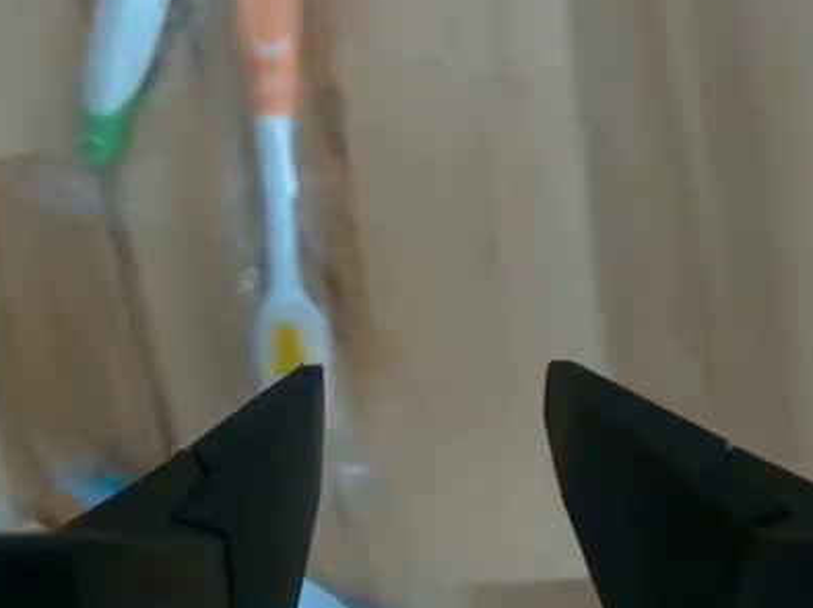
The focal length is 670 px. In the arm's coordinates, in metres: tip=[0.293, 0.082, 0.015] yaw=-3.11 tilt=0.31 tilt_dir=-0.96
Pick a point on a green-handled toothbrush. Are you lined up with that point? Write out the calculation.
Green-handled toothbrush: at (133, 25)
Where the gripper would land: (458, 353)
Error right in the picture ≈ -0.062 m
Error up in the picture ≈ 0.063 m
Picture right, in the arm's axes = (cos(yaw), sin(yaw)) = (cos(-3.11), sin(-3.11)) = (-1.000, -0.032)
Picture up, in the arm's axes = (-sin(yaw), cos(yaw)) = (0.032, -1.000)
Move = error right × picture right + error up × picture up = -0.062 × (-1.000, -0.032) + 0.063 × (0.032, -1.000) = (0.064, -0.061) m
New position = tip + move = (0.293, 0.082) + (0.064, -0.061) = (0.357, 0.021) m
Distance to move = √(0.064² + (-0.061)²) = 0.088 m
Lined up (within 0.02 m)? 0.088 ≥ 0.02, so no
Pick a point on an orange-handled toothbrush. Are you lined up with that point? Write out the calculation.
Orange-handled toothbrush: at (271, 170)
Where the gripper would land: (458, 353)
Error right in the picture ≈ -0.037 m
Error up in the picture ≈ 0.036 m
Picture right, in the arm's axes = (cos(yaw), sin(yaw)) = (cos(-3.11), sin(-3.11)) = (-1.000, -0.032)
Picture up, in the arm's axes = (-sin(yaw), cos(yaw)) = (0.032, -1.000)
Move = error right × picture right + error up × picture up = -0.037 × (-1.000, -0.032) + 0.036 × (0.032, -1.000) = (0.038, -0.035) m
New position = tip + move = (0.293, 0.082) + (0.038, -0.035) = (0.331, 0.047) m
Distance to move = √(0.038² + (-0.035)²) = 0.052 m
Lined up (within 0.02 m)? 0.052 ≥ 0.02, so no
